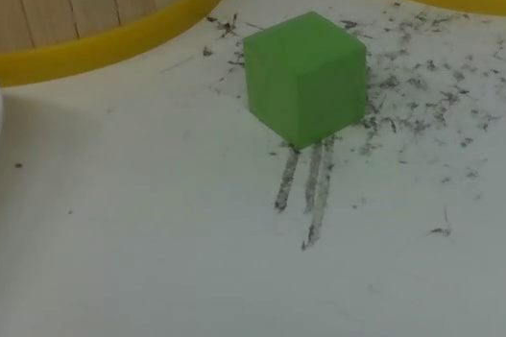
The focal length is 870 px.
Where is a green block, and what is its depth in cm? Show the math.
Pixel: (304, 57)
Edge pixels: (249, 102), (365, 56)
Apparent size = √((365 - 249)² + (102 - 56)²) = 125 px
Real size ≈ 5.1 cm
Depth = focal length · real size / apparent size = 870 · 5.1 / 125 = 35.5 cm
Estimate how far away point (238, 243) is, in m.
0.30
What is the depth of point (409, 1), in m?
0.43
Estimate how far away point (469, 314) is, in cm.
28.0
